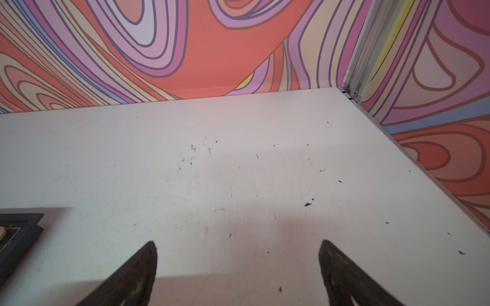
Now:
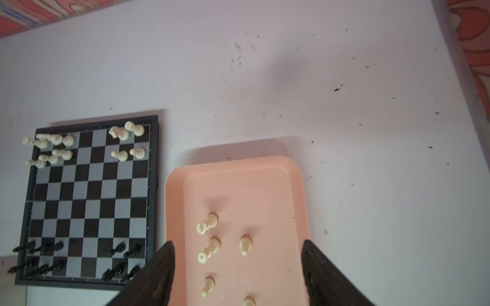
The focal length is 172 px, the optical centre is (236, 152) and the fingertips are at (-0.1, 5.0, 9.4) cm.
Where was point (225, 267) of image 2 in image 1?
out of view
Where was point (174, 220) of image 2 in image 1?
out of view
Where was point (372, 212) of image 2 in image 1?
out of view
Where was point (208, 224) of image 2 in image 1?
out of view
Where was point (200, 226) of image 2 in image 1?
out of view
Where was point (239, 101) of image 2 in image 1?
[177, 207]
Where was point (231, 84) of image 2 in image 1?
[174, 185]
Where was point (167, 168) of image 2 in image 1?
out of view
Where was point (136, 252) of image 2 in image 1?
out of view
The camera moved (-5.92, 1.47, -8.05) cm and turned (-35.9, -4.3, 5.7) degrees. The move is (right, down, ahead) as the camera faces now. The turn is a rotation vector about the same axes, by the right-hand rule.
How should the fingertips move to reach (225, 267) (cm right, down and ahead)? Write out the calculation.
In image 1: out of view, so can't triangulate
Depth ≈ 25.0 cm
Right of the camera ≈ -1.6 cm
Down from the camera ≈ 15.7 cm
From the fingertips = (right, down, depth) − fingertips = (-1.6, 15.7, 25.0) − (-0.1, 5.0, 9.4) = (-1.5, 10.7, 15.6) cm
Between the fingers? no
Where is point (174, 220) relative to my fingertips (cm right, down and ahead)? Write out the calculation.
In image 1: out of view, so can't triangulate
Depth ≈ 25.0 cm
Right of the camera ≈ -9.0 cm
Down from the camera ≈ 9.3 cm
From the fingertips = (right, down, depth) − fingertips = (-9.0, 9.3, 25.0) − (-0.1, 5.0, 9.4) = (-8.9, 4.3, 15.6) cm
Between the fingers? no
